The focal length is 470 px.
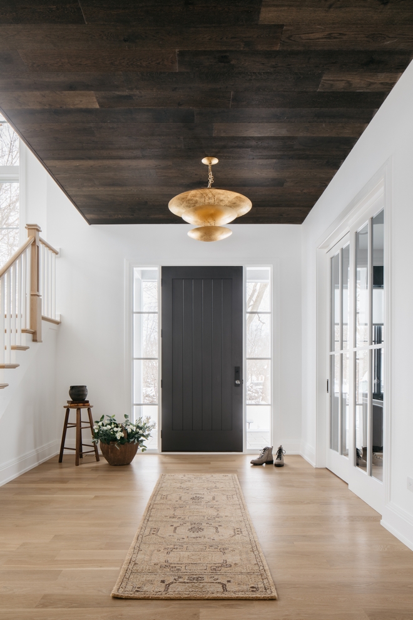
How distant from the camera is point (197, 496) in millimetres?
3801

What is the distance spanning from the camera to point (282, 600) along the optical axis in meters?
2.15

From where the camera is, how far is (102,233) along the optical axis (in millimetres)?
5883

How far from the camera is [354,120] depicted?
3.51 meters

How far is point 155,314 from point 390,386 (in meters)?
3.40

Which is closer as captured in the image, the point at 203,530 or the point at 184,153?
the point at 203,530

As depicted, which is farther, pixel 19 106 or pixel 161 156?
pixel 161 156

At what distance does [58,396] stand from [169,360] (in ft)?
4.59

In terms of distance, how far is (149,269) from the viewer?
19.5 ft

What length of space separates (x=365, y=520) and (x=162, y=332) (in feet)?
10.6

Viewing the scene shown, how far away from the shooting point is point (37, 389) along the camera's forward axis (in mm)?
5137

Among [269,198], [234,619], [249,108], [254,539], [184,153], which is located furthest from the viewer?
[269,198]

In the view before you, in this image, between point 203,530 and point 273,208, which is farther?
point 273,208

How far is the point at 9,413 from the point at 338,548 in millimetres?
3152

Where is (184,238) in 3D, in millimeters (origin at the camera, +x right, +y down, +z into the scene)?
(-267, -880, 5859)

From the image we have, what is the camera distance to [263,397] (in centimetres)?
591

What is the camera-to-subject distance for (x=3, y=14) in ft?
8.33

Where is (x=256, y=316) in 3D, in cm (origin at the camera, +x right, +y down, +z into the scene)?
(63, 8, 593)

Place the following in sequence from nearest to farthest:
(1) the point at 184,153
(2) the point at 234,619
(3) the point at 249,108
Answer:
(2) the point at 234,619 < (3) the point at 249,108 < (1) the point at 184,153

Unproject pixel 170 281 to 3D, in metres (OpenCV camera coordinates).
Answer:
(-0.44, -0.35, 5.83)

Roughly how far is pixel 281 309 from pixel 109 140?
292 cm

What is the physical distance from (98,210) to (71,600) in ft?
13.7

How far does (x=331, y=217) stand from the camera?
4.55 meters
